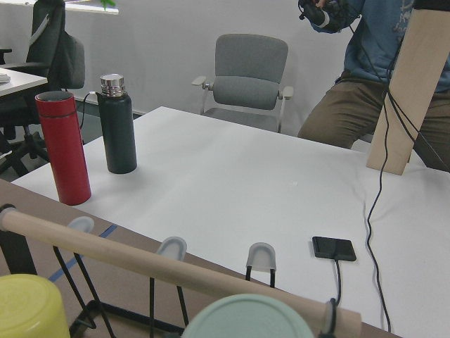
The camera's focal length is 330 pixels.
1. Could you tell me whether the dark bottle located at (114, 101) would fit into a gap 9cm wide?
Yes.
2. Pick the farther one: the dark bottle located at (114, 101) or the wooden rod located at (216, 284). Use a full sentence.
Of the two, the dark bottle located at (114, 101) and the wooden rod located at (216, 284), the farther is the dark bottle.
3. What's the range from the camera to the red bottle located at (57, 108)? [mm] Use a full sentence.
The distance between the lens and the red bottle located at (57, 108) is 572mm.
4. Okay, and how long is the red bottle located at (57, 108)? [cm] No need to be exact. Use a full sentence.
Based on the photo, the length of the red bottle located at (57, 108) is estimated at 23cm.
